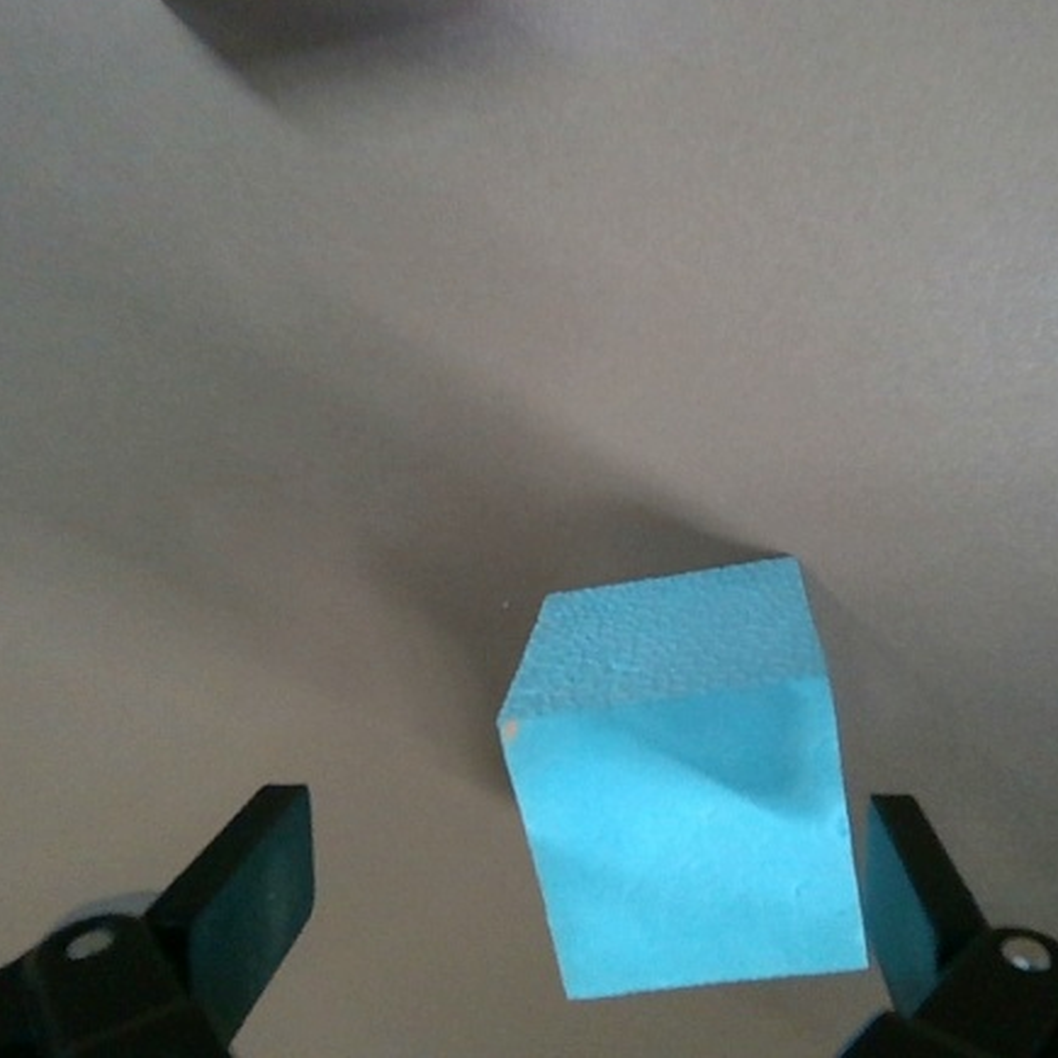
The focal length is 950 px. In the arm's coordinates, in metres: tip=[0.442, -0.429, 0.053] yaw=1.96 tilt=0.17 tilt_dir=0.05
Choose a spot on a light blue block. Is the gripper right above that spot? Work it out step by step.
Light blue block: at (667, 718)
Spot straight below the gripper: (590, 841)
Gap right in the image: about 0.014 m
Gap up in the image: about 0.024 m
Image right, in the arm's axes = (cos(yaw), sin(yaw)) = (cos(1.96), sin(1.96)) = (-0.379, 0.925)
Image up, in the arm's axes = (-sin(yaw), cos(yaw)) = (-0.925, -0.379)
Move = gap right * image right + gap up * image up = 0.014 * (-0.379, 0.925) + 0.024 * (-0.925, -0.379) = (-0.028, 0.004) m
New position = tip + move = (0.442, -0.429) + (-0.028, 0.004) = (0.414, -0.425) m
Distance to move = sqrt((-0.028)^2 + 0.004^2) = 0.028 m
Lined up (within 0.02 m)? 0.028 >= 0.02, so no
